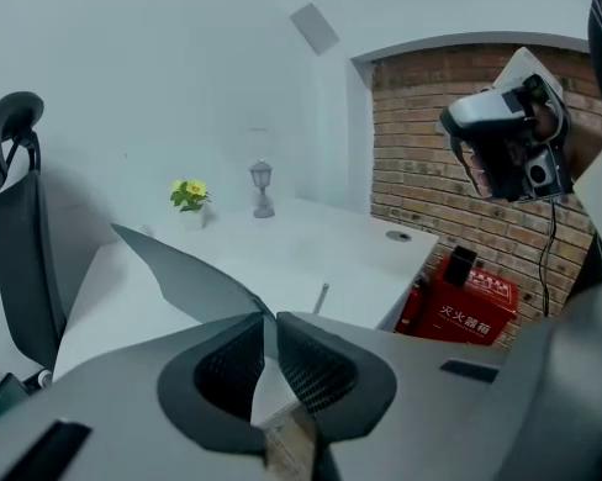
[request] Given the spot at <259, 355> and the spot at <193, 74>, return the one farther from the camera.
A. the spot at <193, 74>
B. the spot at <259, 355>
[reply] A.
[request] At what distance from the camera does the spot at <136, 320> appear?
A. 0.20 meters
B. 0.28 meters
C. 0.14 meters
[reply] A.
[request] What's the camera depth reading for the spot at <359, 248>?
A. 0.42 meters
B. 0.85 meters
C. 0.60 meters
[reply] A.
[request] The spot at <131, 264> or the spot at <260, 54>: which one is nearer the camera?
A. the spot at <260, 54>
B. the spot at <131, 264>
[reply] B.
